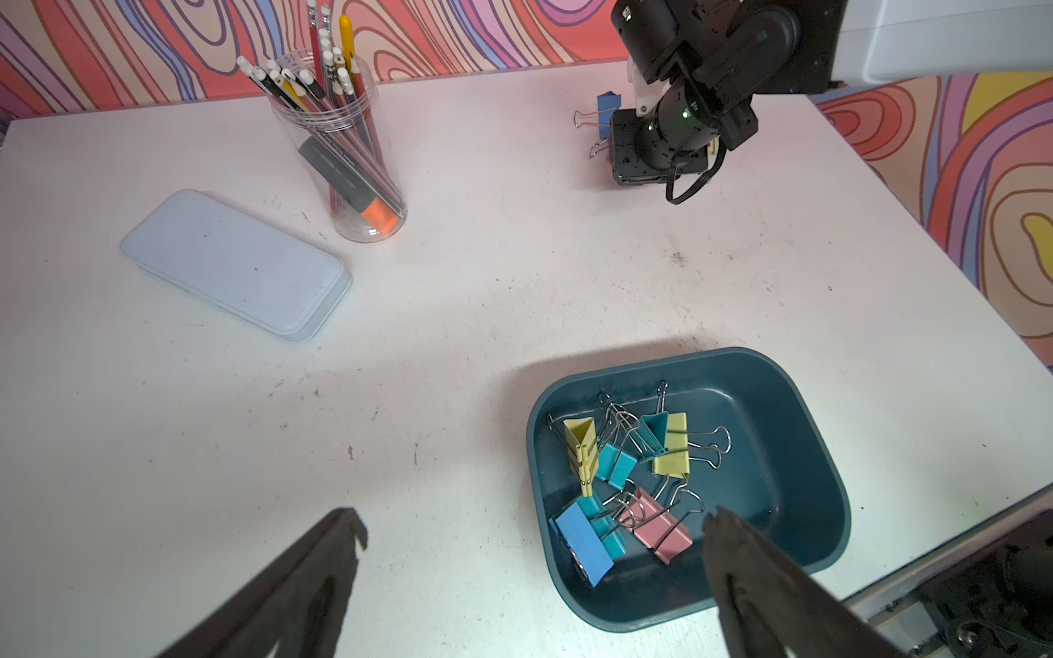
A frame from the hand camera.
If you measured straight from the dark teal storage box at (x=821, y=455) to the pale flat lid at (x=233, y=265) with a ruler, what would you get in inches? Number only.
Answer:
21.6
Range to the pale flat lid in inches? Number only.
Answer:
13.9
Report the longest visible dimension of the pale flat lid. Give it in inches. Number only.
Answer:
8.1
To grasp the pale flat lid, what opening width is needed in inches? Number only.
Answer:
3.6
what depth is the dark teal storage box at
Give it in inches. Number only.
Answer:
11.9
